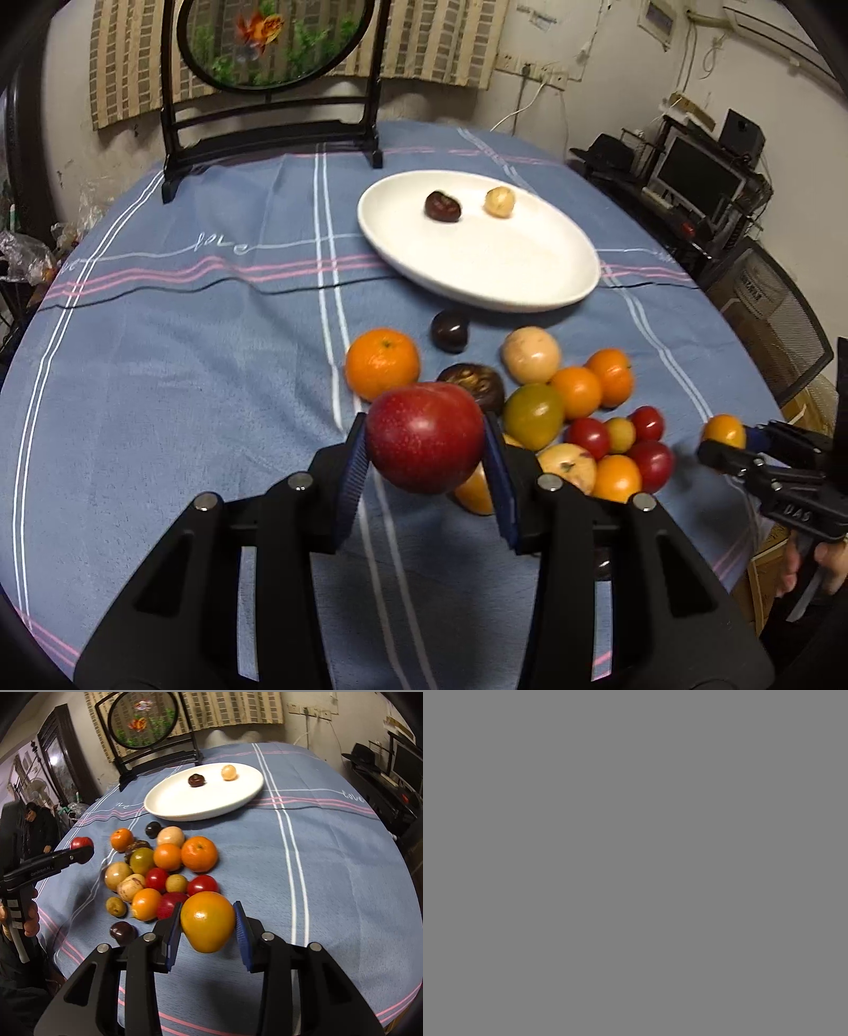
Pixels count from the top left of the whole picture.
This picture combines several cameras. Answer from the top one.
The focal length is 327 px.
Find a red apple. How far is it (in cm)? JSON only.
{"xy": [425, 438], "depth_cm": 9.6}
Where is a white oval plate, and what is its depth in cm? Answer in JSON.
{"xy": [504, 282], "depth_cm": 29.8}
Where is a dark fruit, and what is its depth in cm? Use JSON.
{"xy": [443, 206], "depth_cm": 34.1}
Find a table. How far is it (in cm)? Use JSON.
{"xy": [159, 398], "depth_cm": 16.8}
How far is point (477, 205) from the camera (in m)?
0.39
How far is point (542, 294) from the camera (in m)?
0.30
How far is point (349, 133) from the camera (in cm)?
46.1
